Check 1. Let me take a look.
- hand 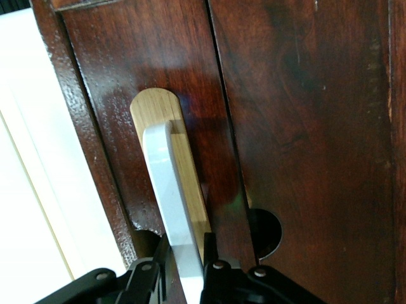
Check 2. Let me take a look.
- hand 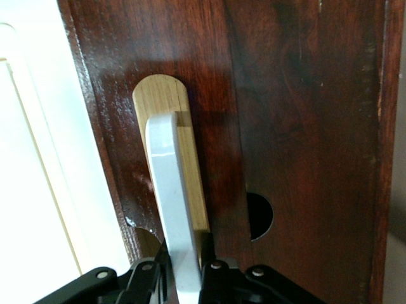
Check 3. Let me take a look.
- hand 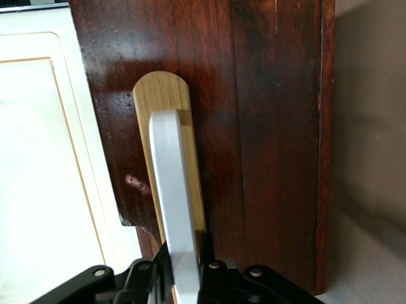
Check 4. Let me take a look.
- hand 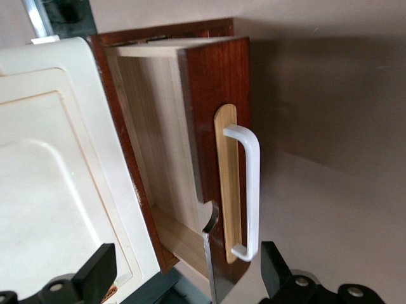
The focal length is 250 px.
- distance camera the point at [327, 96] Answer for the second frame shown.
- About 16.4 cm from the camera.
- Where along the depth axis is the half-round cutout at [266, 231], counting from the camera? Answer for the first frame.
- Depth: 17.3 cm.
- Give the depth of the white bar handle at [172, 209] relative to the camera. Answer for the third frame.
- It's about 12.6 cm away.
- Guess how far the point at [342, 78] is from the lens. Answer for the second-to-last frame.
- The camera is 21.6 cm from the point at [342, 78].
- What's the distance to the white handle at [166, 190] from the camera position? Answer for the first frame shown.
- The white handle at [166, 190] sits about 12.9 cm away.
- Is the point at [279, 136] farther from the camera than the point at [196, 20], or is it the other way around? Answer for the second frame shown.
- The point at [279, 136], it's more distant.
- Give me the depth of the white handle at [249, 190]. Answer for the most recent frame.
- Approximately 23.6 cm.
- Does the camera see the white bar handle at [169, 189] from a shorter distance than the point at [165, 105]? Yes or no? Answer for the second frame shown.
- yes
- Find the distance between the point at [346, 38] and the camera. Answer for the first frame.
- The camera is 14.3 cm from the point at [346, 38].
